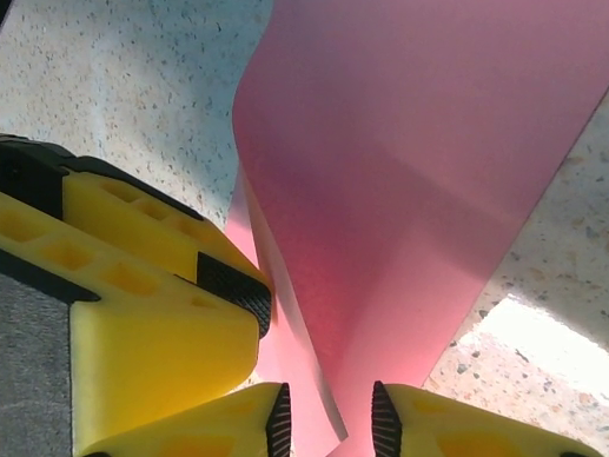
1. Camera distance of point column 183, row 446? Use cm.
7.0 cm
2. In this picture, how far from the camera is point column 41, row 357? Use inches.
3.1 in
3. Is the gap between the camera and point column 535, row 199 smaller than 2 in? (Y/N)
N
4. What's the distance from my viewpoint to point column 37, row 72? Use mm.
288 mm
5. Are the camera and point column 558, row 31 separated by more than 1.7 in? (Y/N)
Y
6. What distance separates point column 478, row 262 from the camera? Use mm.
113 mm
